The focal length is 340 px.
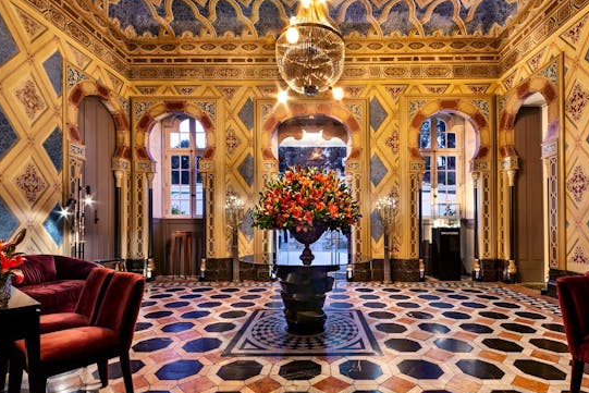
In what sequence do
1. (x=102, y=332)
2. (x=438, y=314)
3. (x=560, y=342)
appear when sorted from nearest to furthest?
(x=102, y=332), (x=560, y=342), (x=438, y=314)

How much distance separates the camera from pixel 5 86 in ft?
14.8

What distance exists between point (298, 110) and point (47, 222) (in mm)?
5013

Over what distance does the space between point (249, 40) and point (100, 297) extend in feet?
20.6

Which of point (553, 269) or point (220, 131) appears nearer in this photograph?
point (553, 269)

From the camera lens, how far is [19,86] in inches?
185

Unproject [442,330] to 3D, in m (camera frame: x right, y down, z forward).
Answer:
(1.83, 1.65, 4.11)

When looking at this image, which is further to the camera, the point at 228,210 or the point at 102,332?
the point at 228,210

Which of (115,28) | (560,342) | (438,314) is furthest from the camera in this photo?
(115,28)

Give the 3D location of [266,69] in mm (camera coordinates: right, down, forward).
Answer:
(-625, -2847, 7467)

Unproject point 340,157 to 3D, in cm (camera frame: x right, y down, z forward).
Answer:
(198, -169, 1432)

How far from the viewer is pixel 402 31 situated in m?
7.20

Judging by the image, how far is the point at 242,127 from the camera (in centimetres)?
752

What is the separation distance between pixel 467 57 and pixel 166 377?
26.2ft

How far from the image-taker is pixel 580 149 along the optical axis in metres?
4.87

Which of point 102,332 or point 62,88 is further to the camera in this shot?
point 62,88

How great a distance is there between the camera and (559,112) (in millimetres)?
5255

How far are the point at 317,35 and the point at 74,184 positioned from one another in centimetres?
468

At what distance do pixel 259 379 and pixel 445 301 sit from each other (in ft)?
12.5

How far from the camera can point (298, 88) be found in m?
4.42

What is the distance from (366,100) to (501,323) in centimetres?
498

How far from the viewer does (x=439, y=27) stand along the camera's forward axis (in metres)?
7.12

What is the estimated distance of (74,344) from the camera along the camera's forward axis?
2386 mm
